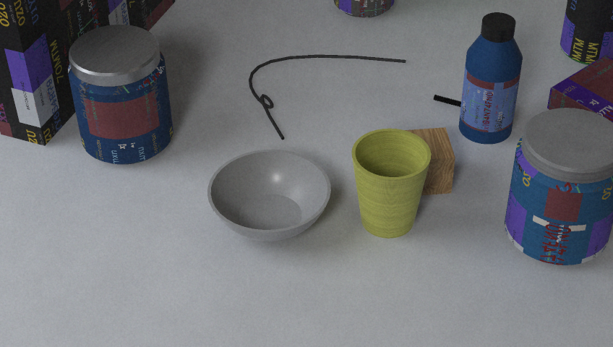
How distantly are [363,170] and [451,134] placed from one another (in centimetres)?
18.6

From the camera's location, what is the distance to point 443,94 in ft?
3.48

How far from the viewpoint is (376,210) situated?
2.886ft

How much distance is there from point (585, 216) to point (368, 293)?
0.609 feet

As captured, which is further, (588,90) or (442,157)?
(588,90)

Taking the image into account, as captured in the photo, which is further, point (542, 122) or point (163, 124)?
point (163, 124)

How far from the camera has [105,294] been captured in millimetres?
859

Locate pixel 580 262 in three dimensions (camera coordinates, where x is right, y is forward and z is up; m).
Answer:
(0.230, 0.869, -0.074)

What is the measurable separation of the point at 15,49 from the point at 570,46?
562mm

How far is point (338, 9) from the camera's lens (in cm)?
118.2

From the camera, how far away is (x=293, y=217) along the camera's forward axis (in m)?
0.92

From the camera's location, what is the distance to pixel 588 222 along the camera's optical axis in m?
0.84

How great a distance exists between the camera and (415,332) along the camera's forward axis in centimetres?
82.4

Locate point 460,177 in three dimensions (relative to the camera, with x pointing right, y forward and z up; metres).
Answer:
(0.143, 0.963, -0.004)

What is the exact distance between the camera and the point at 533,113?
1034 millimetres

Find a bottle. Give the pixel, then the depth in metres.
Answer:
[491, 82], 0.951 metres

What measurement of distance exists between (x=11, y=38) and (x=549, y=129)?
0.47m

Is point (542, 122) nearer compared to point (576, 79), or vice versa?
point (542, 122)
